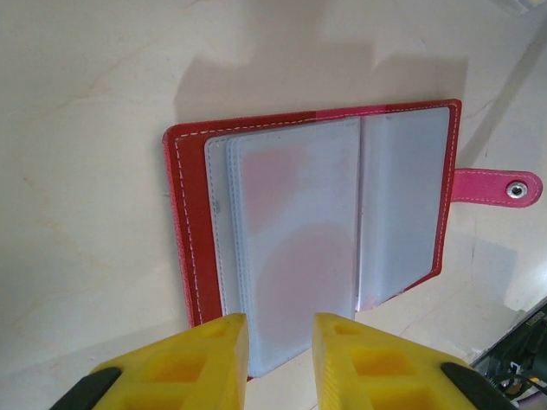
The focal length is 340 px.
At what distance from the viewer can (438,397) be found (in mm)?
55

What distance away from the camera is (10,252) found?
0.282 ft

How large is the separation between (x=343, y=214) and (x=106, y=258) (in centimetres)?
9.0

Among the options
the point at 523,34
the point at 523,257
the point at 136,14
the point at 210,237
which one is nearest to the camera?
the point at 136,14

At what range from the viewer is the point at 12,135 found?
0.263ft

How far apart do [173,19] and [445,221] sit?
0.18 metres

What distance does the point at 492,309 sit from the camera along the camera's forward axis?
313mm

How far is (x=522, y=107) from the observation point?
24.3cm

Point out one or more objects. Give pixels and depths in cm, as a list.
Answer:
- little open (280,324): 13.7 cm

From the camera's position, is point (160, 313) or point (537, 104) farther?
point (537, 104)

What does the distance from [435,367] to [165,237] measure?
8.2 cm

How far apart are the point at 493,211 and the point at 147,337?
0.26 meters

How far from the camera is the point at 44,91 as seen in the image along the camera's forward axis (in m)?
0.08

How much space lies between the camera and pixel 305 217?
0.13 metres

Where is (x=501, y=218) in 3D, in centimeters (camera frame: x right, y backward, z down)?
(18.4, -27.2, 1.1)

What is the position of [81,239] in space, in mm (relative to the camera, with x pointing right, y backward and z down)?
(-54, -95, 10)

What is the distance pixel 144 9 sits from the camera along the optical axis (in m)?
0.09

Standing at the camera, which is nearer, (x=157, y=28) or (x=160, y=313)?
(x=157, y=28)
